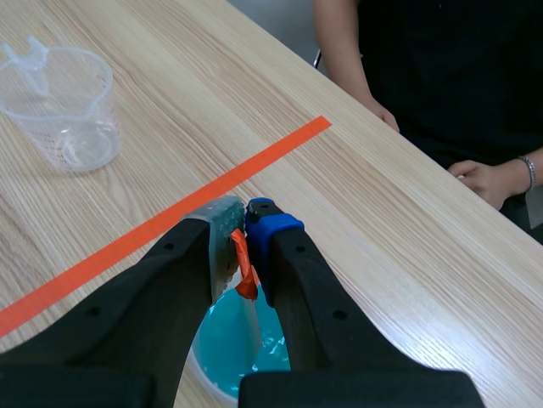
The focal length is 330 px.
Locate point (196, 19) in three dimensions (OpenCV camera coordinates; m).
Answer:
(-0.120, -0.273, 0.493)

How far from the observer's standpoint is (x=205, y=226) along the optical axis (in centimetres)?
10.0

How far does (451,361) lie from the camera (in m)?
0.29

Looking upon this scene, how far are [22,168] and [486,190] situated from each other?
0.62 m

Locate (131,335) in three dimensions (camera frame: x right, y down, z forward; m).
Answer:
(-0.029, 0.026, 0.065)

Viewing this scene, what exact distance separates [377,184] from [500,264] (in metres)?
0.15

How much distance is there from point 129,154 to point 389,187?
0.29m

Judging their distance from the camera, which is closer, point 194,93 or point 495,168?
point 194,93

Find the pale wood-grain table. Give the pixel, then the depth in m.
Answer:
(407,256), 0.336 m

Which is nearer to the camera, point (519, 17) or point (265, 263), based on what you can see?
point (265, 263)

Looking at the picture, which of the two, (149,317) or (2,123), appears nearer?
(149,317)

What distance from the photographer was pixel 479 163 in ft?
1.81

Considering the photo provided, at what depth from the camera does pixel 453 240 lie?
35.3 centimetres

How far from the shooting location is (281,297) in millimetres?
96

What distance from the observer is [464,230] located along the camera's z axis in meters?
0.36

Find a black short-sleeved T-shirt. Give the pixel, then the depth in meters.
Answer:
[450,69], 0.515 meters

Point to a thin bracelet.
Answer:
(532,172)

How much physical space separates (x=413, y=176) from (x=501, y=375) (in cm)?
21.3

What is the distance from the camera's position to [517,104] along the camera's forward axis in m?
0.51

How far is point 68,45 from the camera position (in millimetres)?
427
